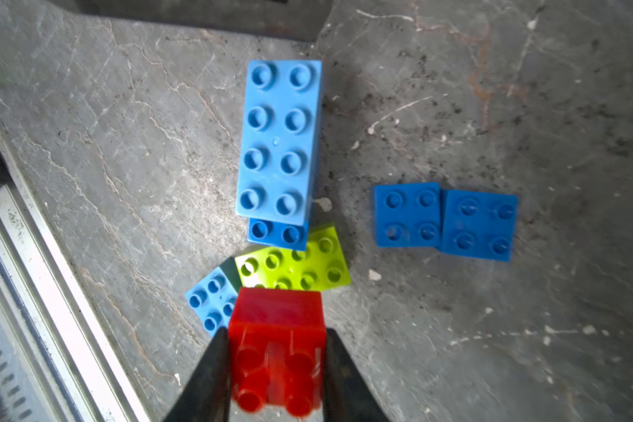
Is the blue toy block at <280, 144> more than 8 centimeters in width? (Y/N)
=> N
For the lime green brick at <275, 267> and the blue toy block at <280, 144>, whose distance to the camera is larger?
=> lime green brick
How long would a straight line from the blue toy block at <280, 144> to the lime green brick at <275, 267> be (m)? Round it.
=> 0.07
